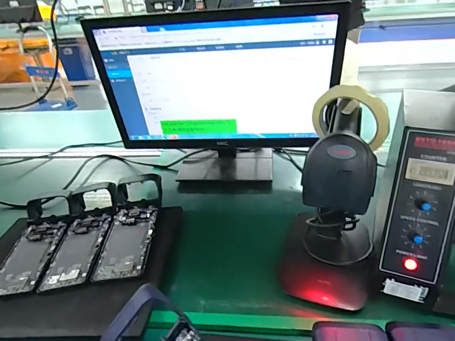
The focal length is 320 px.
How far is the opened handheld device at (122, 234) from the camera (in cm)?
54.9
